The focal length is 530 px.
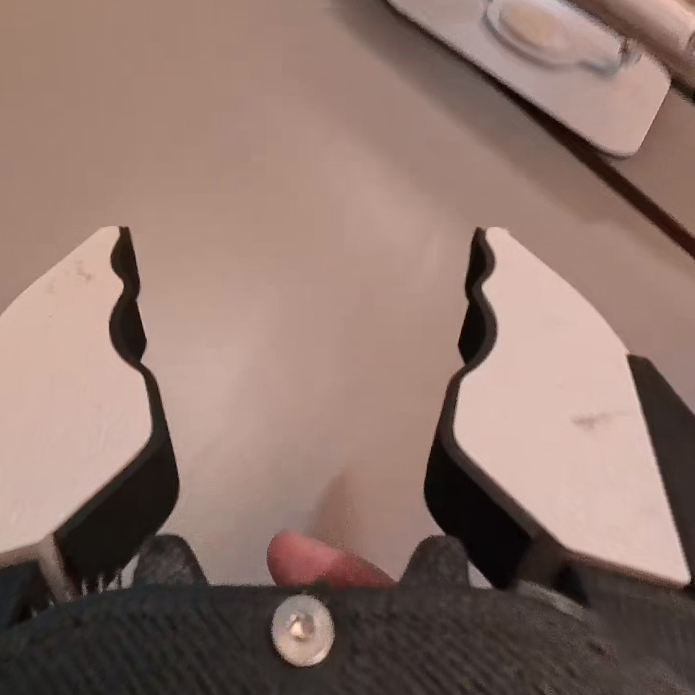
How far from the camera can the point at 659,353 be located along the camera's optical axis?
0.996 feet

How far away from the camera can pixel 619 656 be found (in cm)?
5.7

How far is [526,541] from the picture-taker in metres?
0.070

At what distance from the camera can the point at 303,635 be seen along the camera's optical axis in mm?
58

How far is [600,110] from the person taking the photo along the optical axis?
38.9 cm

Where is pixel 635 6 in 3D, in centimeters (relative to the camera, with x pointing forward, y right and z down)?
(25.6, 14.4, -17.4)

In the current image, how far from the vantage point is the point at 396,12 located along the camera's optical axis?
1.209ft

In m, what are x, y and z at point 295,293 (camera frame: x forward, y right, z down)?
(0.242, -0.026, -0.027)

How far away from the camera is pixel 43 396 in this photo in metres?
0.077

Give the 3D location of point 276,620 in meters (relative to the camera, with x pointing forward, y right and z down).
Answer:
(0.056, -0.008, 0.025)

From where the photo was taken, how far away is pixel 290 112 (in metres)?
0.289

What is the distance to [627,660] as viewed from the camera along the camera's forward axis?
57mm
